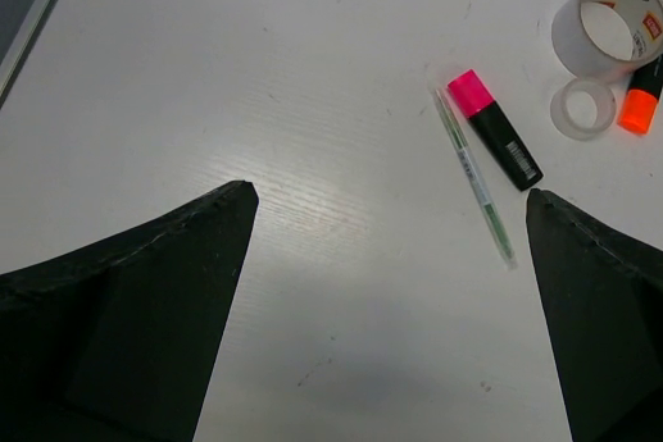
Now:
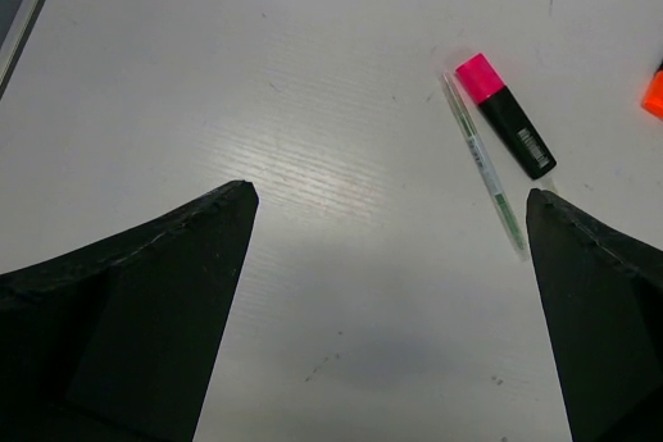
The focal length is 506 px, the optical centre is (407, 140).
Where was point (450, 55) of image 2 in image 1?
[442, 71]
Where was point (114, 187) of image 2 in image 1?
[113, 191]
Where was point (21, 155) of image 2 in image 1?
[21, 158]
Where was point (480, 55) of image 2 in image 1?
[471, 71]
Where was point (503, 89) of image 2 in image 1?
[492, 103]
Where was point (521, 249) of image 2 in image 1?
[510, 257]
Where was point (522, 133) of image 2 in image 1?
[510, 146]
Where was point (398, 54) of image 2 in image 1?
[392, 69]
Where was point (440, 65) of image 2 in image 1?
[433, 81]
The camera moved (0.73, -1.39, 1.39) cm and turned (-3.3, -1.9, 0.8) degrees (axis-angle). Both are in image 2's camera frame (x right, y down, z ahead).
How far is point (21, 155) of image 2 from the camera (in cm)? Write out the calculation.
Same point in image 1: (21, 158)
Lens distortion: too large to triangulate
Estimated depth ≈ 33.8 cm
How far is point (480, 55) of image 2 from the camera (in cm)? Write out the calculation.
Same point in image 1: (471, 71)
Lens distortion: small
With the camera's turn undone = (471, 71) rotated by (3.3, 1.9, -0.8) degrees = (488, 40)
Parallax in y = 40 − 55 = -15 px
Pixels from centre = 40 − 140 = -100 px
Depth = (focal length × move down − pixels from centre × move ahead) ÷ parallax = (506 × (-1.39) − (-100) × 1.39) ÷ (-15) = (-703.34 − (-139)) ÷ (-15) = -564.34 ÷ (-15) = 37.6 cm
